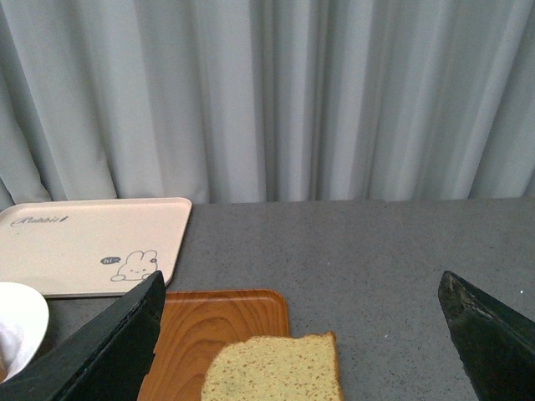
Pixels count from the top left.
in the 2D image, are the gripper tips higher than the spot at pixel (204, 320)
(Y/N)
Y.
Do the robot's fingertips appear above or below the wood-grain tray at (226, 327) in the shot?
In the shot, the robot's fingertips are above the wood-grain tray at (226, 327).
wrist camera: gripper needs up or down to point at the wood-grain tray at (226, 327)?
Go down.
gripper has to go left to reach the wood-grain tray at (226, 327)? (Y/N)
Y.
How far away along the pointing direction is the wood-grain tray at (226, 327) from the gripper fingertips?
Something like 0.219 m.
